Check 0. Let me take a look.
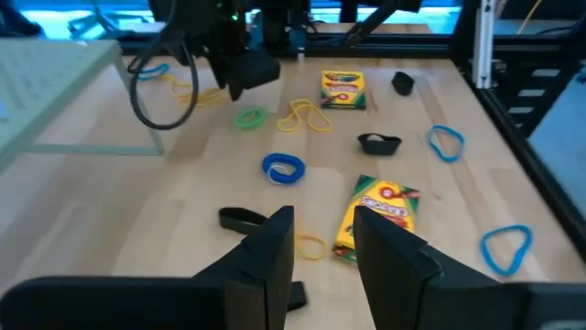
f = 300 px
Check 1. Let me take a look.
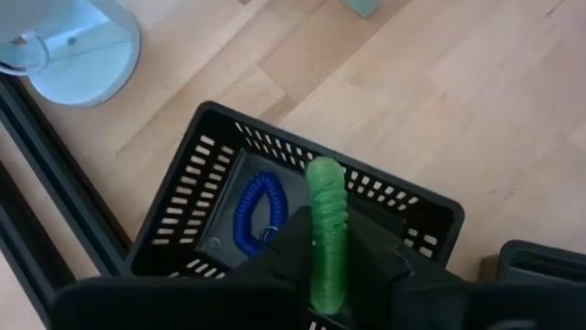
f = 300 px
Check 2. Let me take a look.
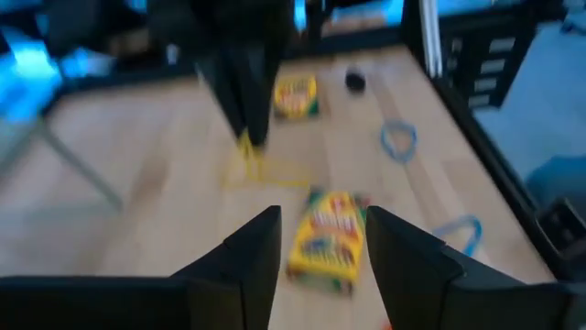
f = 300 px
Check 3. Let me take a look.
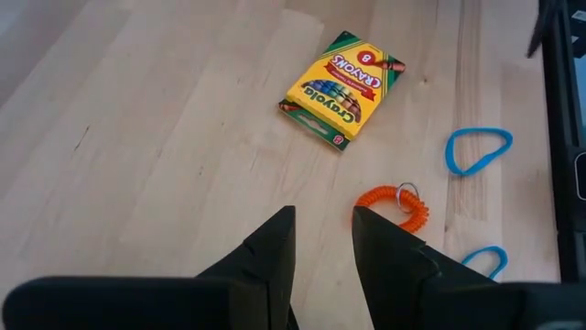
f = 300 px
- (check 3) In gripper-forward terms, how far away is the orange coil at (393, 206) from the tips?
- 0.116 meters
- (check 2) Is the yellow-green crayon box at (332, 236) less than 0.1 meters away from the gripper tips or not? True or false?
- false
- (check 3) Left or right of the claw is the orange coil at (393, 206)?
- right
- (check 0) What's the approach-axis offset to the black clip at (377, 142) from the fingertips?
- 0.283 meters
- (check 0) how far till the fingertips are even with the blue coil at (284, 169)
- 0.263 meters
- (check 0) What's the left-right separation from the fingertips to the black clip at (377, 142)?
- 0.097 meters right
